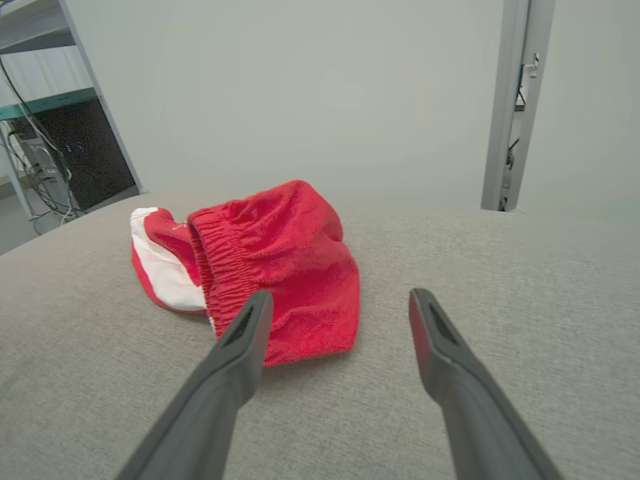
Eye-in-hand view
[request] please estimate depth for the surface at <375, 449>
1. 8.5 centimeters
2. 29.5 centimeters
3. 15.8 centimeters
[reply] 3
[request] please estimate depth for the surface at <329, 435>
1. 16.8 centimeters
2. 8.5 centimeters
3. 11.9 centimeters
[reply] 1
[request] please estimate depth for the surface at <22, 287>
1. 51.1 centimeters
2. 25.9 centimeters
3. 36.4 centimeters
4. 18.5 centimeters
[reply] 3
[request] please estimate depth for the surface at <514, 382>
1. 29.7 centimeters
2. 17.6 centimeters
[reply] 2
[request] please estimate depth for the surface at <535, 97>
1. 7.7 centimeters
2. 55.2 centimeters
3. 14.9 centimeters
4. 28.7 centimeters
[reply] 2
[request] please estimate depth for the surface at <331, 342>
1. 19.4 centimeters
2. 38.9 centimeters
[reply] 1
